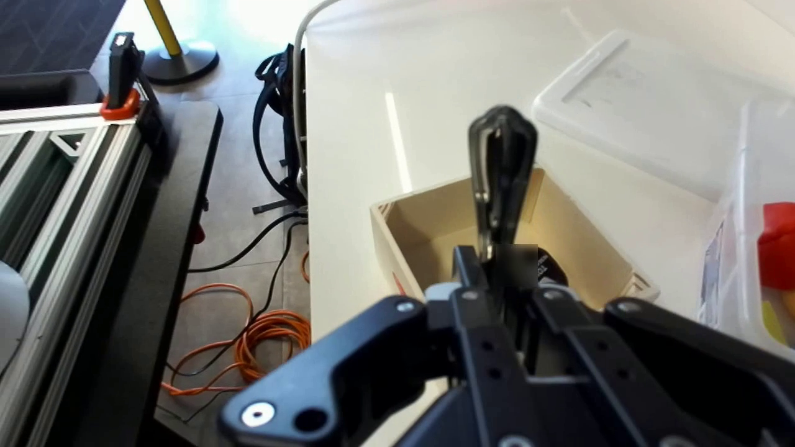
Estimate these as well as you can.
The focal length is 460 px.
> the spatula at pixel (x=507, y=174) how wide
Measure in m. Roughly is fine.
0.02m
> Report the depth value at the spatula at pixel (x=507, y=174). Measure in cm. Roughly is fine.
14cm
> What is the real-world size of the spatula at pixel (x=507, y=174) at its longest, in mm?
45mm
